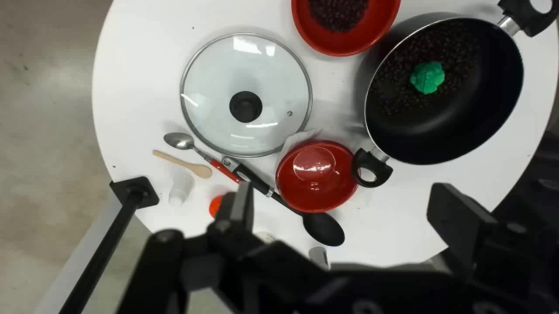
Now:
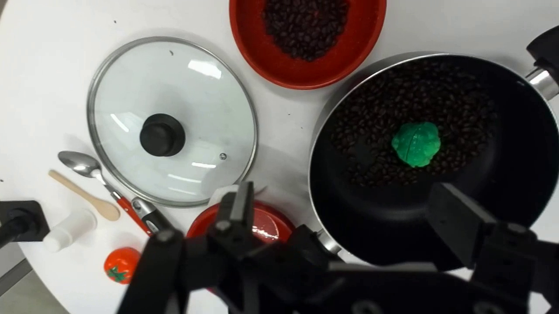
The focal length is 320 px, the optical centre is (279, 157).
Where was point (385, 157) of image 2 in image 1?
[405, 90]
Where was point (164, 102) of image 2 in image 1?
[239, 82]
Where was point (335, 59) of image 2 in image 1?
[365, 28]
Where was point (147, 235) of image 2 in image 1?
[237, 183]
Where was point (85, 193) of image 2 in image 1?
[183, 162]
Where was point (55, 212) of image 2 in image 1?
[160, 181]
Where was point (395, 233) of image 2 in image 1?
[418, 142]
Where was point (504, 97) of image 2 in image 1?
[484, 35]
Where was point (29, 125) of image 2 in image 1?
[132, 119]
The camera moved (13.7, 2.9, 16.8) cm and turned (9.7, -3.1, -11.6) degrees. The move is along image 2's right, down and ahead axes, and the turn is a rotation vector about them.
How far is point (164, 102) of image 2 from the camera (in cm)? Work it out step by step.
Match in image 1: (239, 82)
Lens distortion: small
With the camera's turn undone = (239, 82) rotated by (-9.7, 3.1, 11.6) degrees = (267, 133)
Parallax in x = 267 - 164 = 103 px
Pixels from centre = 267 - 279 = -12 px
Depth = (focal length * move right - pixels from centre * move ahead) / parallax = (320 * 13.7 - (-12) * 16.8) / 103 = (4384 - (-201.6)) / 103 = 4585.6 / 103 = 44.5 cm
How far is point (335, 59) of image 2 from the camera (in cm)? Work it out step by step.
Match in image 1: (365, 28)
Lens distortion: small
With the camera's turn undone = (365, 28) rotated by (-9.7, 3.1, 11.6) degrees = (398, 106)
Parallax in x = 398 - 335 = 63 px
Pixels from centre = 398 - 279 = 119 px
Depth = (focal length * move right - pixels from centre * move ahead) / parallax = (320 * 13.7 - 119 * 16.8) / 63 = (4384 - 1999.2) / 63 = 2384.8 / 63 = 37.9 cm
